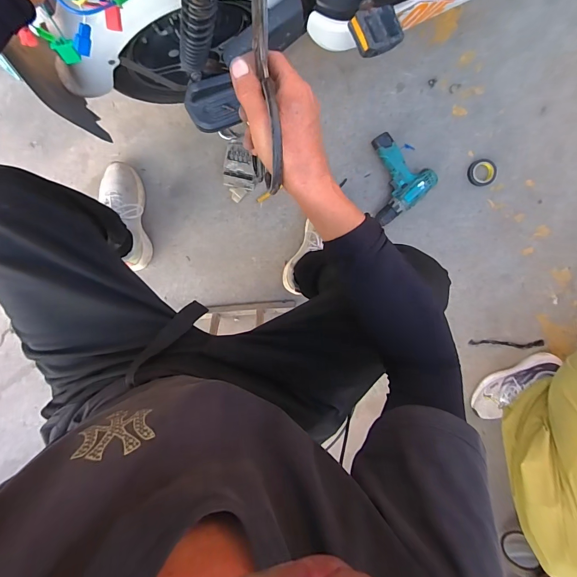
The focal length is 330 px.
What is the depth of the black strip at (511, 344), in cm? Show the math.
Endpoints: (467, 344), (544, 344)
Physical size ≈ 22.4 cm
Size in pixels = 544 - 467 = 77 px
Depth = focal length * physical size / size in pixels = 330 * 22.4 / 77 = 96.0 cm
